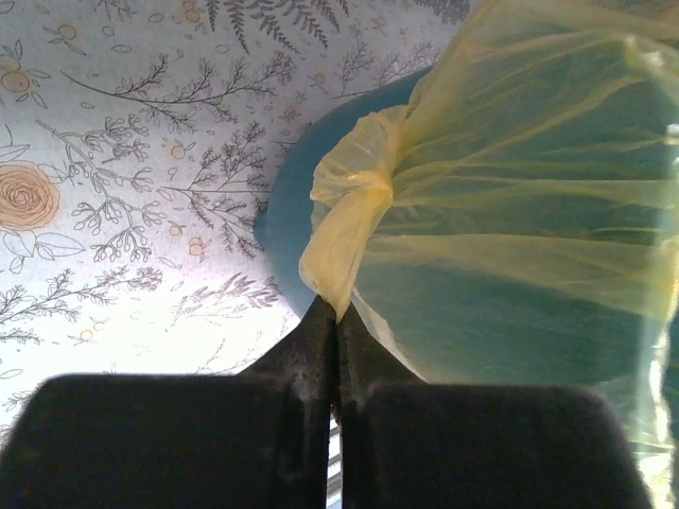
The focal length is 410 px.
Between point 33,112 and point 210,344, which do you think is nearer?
point 33,112

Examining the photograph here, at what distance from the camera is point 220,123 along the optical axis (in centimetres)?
30.6

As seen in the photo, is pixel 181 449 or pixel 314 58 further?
pixel 314 58

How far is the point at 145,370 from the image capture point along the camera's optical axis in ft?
0.983

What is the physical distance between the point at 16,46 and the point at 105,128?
0.060 meters

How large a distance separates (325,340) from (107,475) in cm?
7.2

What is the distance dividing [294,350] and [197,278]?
0.239 m

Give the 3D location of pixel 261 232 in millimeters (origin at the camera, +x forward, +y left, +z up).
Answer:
(332, 63, 23)

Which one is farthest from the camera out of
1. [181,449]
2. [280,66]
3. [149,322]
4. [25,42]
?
[280,66]

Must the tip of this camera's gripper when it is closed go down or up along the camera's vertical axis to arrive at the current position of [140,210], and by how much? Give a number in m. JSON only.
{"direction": "up", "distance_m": 0.051}

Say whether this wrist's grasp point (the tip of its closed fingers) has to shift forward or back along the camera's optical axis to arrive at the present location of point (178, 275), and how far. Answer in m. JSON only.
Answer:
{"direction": "forward", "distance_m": 0.155}

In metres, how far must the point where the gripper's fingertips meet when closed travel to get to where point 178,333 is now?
0.201

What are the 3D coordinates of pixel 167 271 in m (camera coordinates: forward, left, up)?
(0.299, 0.126, -0.008)

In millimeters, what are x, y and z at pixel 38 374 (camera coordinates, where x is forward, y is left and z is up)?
(252, 186, -70)

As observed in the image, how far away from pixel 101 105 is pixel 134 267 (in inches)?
4.26

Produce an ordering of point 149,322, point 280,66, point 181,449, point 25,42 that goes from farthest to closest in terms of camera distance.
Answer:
1. point 280,66
2. point 149,322
3. point 25,42
4. point 181,449

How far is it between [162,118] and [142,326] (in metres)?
0.147

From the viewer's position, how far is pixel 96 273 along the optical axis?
0.273m

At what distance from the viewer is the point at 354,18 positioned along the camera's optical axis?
36.0 centimetres

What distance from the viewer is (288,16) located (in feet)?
1.064

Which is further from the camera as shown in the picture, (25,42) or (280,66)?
(280,66)

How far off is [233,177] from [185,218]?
0.049 metres

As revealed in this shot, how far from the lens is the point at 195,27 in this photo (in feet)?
0.942

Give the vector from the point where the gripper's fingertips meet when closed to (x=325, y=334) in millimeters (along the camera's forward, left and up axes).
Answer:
(-45, 2, -3)

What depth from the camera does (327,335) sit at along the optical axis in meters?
0.105

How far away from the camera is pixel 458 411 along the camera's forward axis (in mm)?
33

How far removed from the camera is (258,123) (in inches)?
12.68
